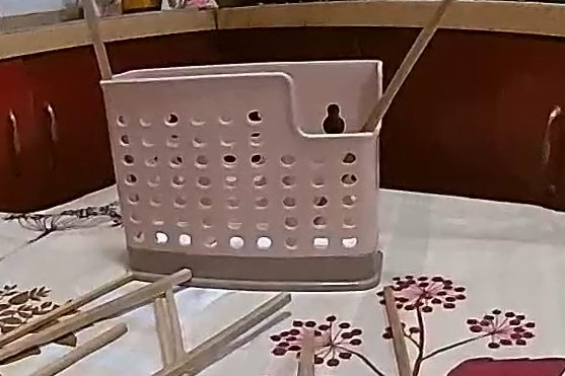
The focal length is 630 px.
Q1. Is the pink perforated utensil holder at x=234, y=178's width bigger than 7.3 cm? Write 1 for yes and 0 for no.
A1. 1

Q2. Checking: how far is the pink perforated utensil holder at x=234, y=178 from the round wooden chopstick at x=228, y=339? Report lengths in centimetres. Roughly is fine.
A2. 11 cm

